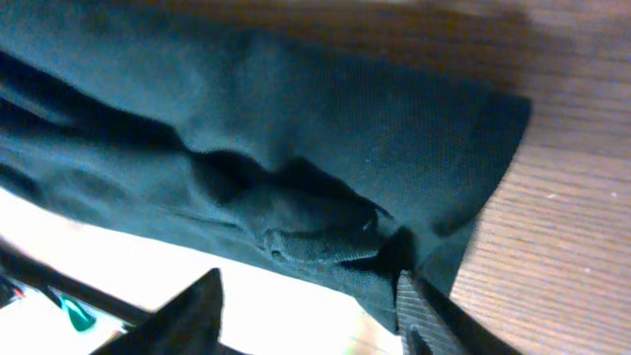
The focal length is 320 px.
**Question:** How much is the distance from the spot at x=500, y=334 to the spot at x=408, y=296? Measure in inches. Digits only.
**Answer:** 4.9

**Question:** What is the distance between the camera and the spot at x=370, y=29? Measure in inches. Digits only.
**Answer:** 3.7

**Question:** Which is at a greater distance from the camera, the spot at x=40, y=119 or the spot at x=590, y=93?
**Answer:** spot at x=40, y=119

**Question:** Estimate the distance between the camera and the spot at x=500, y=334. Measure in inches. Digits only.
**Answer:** 6.6

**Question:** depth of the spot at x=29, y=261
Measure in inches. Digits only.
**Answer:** 18.3

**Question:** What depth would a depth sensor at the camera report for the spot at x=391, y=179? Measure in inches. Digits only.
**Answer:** 3.4

